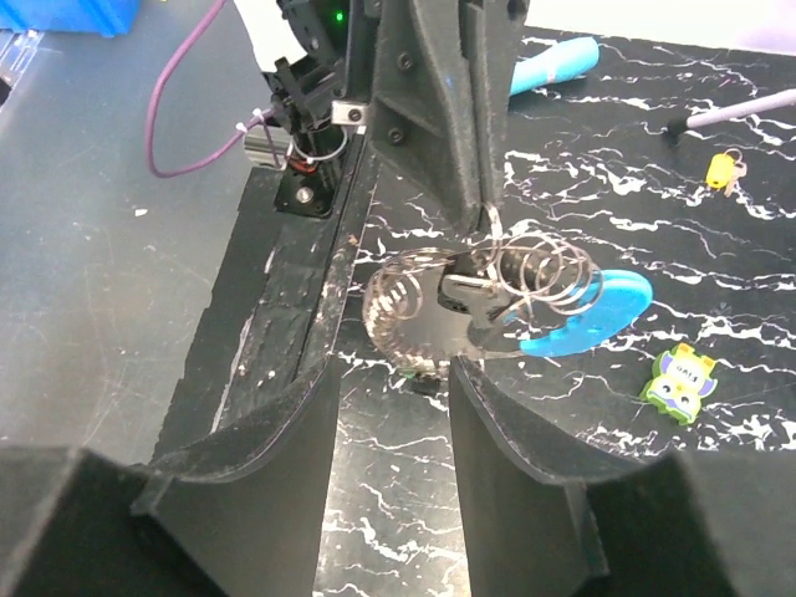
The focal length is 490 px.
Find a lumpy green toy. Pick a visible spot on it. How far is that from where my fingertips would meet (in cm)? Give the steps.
Where the fingertips would meet: at (393, 368), depth ≈ 14.9 cm
Lumpy green toy: at (678, 386), depth ≈ 46.8 cm
Forward = object depth - fingertip depth = 46.8 - 14.9 = 31.9 cm
Right of the fingertips ≈ 27.3 cm
Down from the fingertips ≈ 6.0 cm
Straight-line distance = √(forward² + right² + down²) = √(31.9² + 27.3² + 6.0²) = 42.4 cm
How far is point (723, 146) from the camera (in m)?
0.583
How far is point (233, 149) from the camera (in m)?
0.615
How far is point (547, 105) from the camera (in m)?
0.615
